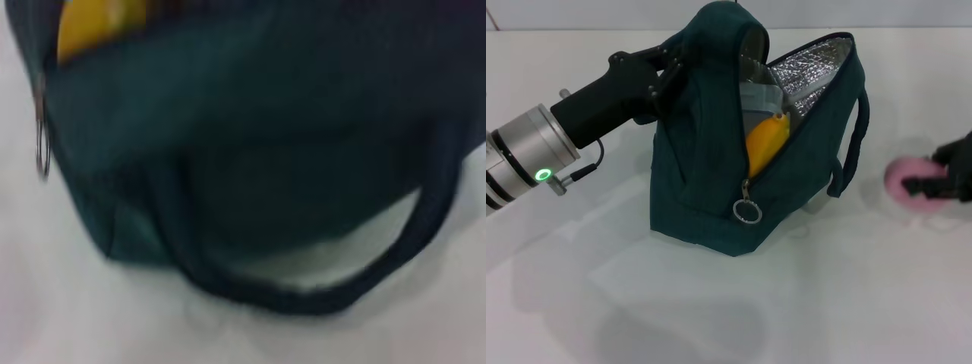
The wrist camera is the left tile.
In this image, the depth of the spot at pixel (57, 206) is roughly 351 mm.
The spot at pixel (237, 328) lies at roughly 284 mm from the camera.
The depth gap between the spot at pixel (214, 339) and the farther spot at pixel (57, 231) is 56 mm.
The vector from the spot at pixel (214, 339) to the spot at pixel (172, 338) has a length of 26 mm.
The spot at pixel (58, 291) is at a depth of 308 mm.
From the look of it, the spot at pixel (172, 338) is 283 mm from the camera.
